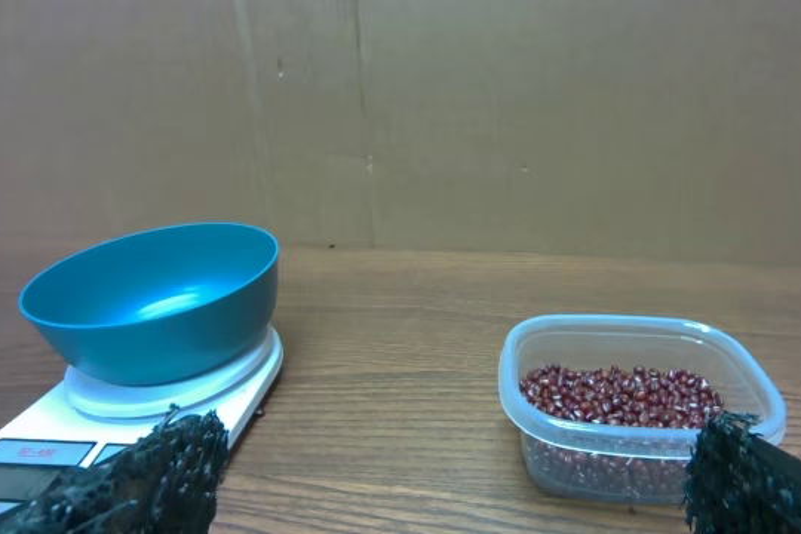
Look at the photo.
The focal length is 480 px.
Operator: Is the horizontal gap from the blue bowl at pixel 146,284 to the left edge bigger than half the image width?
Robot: no
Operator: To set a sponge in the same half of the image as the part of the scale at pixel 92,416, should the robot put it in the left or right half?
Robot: left
